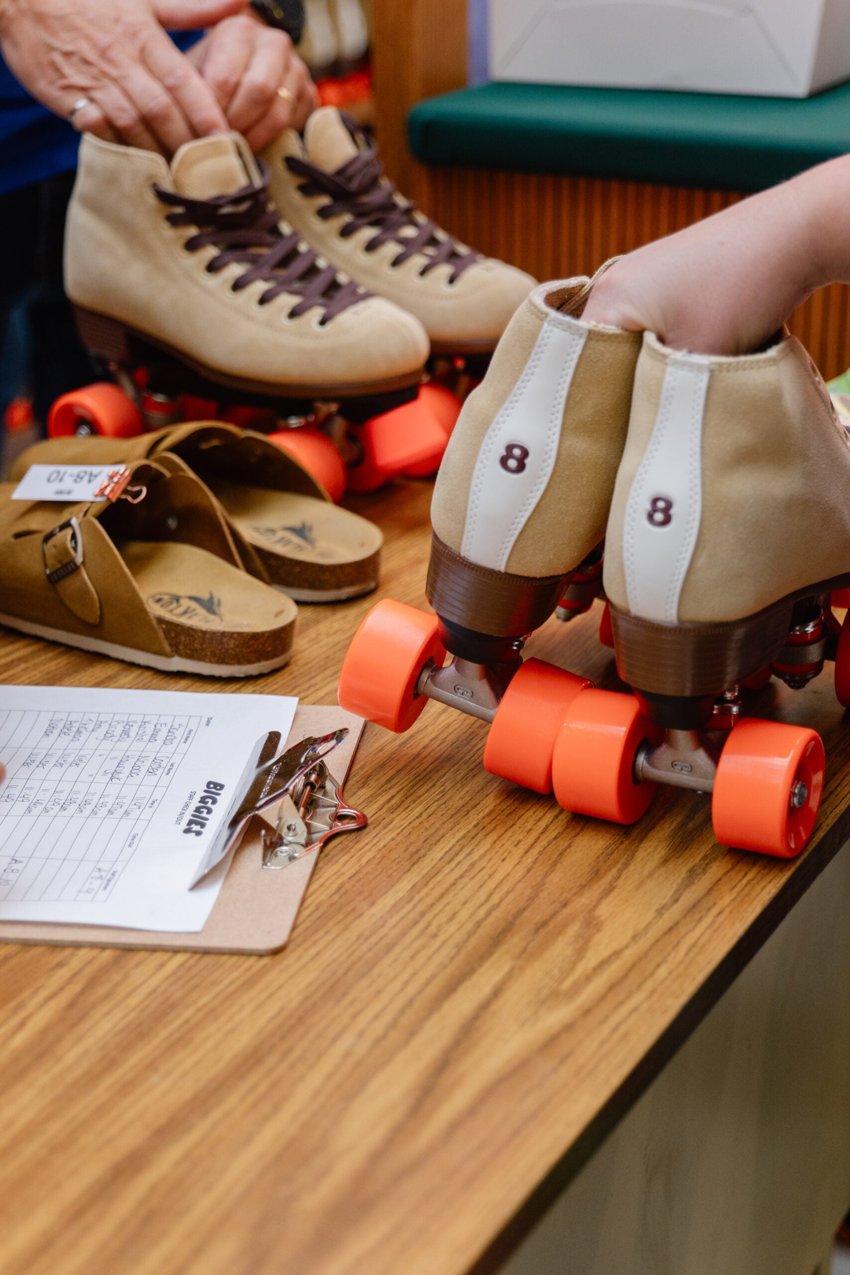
[request] Which has the larger depth value, the clipboard metal clasp or the brown suede clog sandal at pixel <254, 505>?
[reply] The brown suede clog sandal, I'd say.
[request] Compare the cream high-top skate boot at pixel <507, 538> with the white paper tag: which one is closer to the camera?
[reply] The cream high-top skate boot is nearer the lens.
